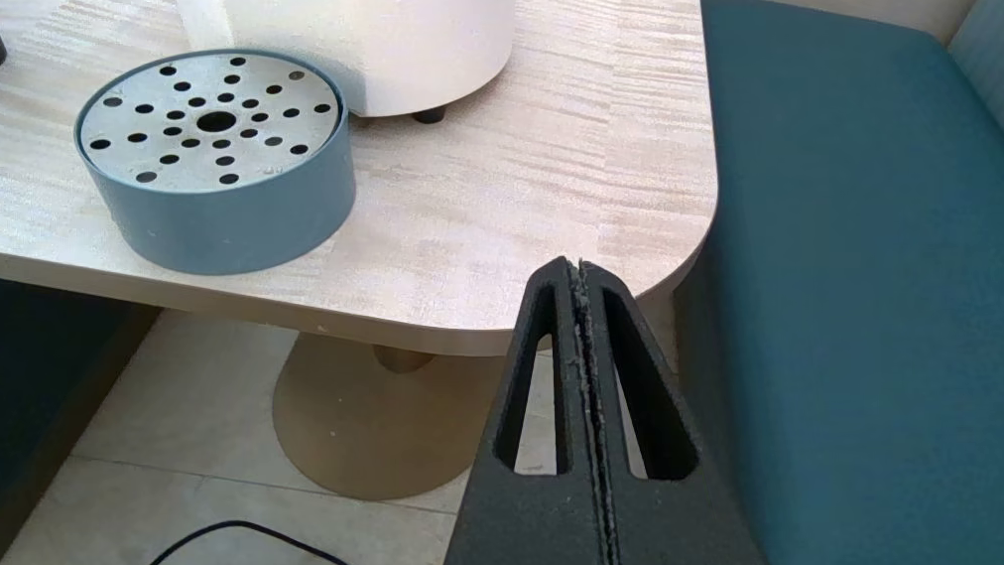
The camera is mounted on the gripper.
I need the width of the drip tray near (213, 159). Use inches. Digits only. 4.2
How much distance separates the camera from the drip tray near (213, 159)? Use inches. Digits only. 10.9
